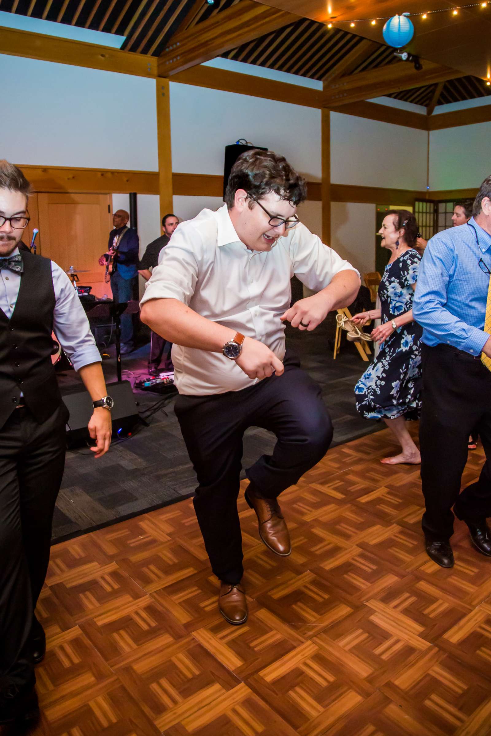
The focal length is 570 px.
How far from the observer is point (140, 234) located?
8.03 metres

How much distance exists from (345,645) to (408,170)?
1172 centimetres

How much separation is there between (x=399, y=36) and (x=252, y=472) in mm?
4055

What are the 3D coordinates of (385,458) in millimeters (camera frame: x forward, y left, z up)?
(3553, -864, -562)

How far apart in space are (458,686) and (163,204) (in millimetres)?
7474

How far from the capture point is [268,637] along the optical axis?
196 centimetres

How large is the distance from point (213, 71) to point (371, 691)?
337 inches

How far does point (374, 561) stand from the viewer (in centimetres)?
243

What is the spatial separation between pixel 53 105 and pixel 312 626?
270 inches

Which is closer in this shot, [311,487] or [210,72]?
[311,487]

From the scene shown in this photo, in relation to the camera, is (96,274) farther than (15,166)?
Yes

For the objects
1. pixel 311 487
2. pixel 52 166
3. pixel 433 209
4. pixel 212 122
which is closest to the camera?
pixel 311 487

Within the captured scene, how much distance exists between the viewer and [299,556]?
248 centimetres

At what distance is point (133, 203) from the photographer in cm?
782

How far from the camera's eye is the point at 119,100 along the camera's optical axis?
24.5ft

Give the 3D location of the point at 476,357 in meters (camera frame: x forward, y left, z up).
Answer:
(2.09, -0.84, 0.04)

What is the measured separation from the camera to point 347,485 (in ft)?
10.5

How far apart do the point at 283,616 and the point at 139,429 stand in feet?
8.12

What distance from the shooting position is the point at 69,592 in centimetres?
225

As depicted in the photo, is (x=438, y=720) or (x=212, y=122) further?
(x=212, y=122)

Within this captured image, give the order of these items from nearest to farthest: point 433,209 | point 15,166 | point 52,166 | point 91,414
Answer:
point 15,166
point 91,414
point 52,166
point 433,209

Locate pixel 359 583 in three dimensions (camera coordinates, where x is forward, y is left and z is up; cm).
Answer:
(227, -45, -85)

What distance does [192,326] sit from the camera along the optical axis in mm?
1506
